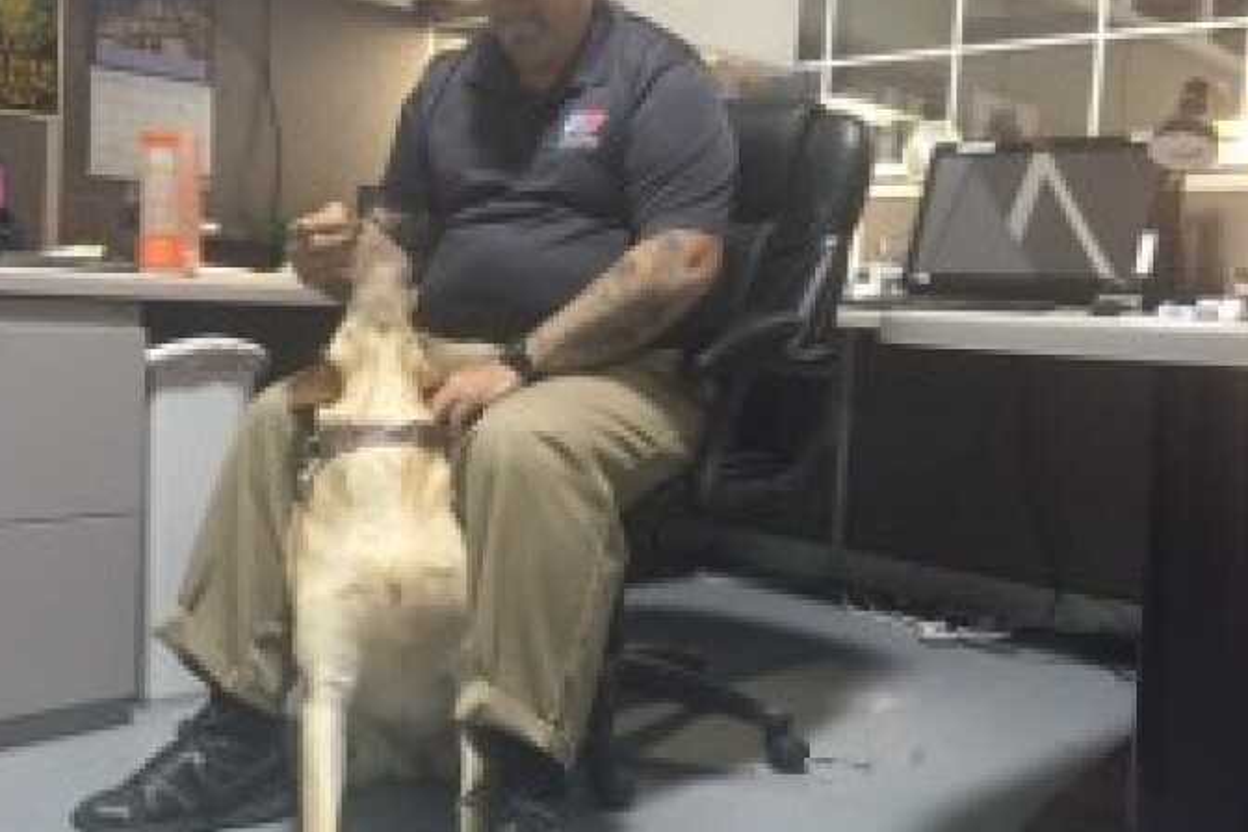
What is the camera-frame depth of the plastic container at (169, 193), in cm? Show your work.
Edge pixels: (169, 131), (169, 273)
Physical size across the view ≈ 21.2 cm
Apparent size = 273 - 131 = 142 px
Focal length ≈ 1350 px
Depth = focal length · physical size / apparent size = 1350 · 21.2 / 142 = 201.5 cm
